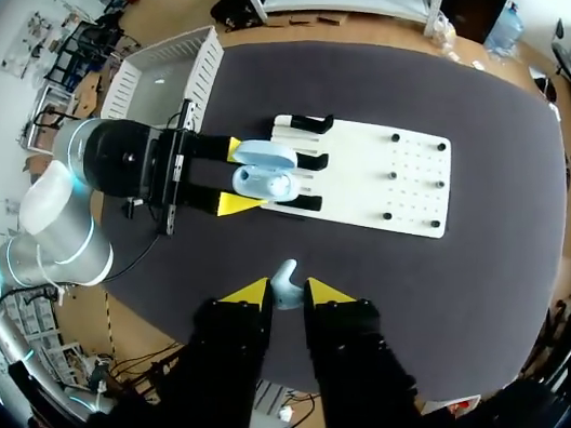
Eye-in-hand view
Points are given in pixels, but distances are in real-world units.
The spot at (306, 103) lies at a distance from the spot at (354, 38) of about 118.0 cm.
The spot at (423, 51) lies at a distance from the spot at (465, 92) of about 112.0 cm.
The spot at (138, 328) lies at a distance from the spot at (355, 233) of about 200.2 cm.
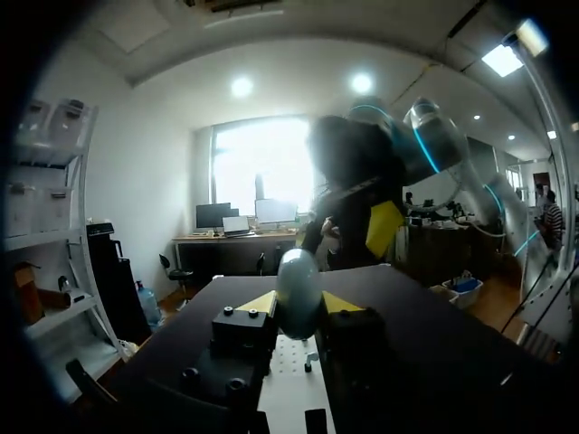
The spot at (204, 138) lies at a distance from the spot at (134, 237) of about 203.5 cm.
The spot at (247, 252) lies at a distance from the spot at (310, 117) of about 233.3 cm.
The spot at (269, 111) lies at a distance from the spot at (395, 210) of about 297.1 cm.
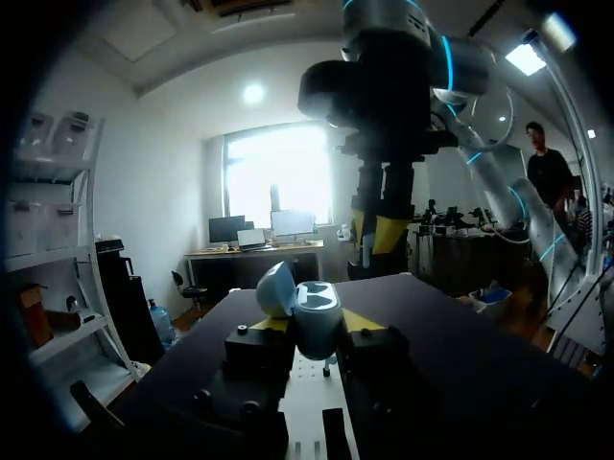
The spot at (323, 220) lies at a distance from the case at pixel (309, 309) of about 280.7 cm.
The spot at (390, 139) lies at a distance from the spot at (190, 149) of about 308.1 cm.
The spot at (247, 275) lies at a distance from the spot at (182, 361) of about 247.1 cm.
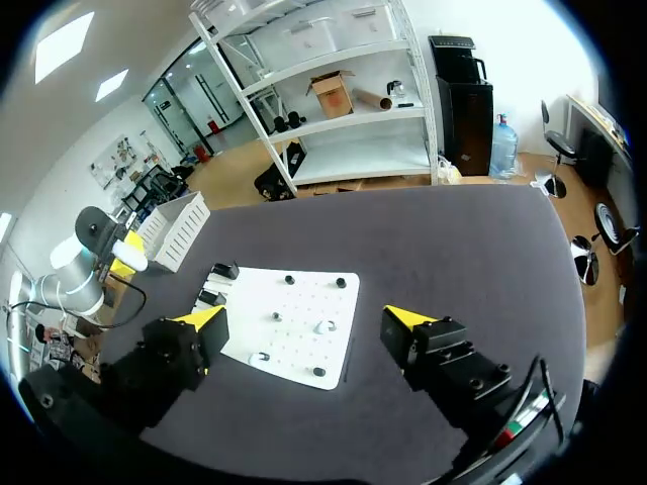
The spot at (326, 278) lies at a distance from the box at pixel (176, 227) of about 41.4 cm.
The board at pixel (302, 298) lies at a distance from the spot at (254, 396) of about 16.2 cm.
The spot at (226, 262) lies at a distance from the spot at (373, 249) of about 29.1 cm.
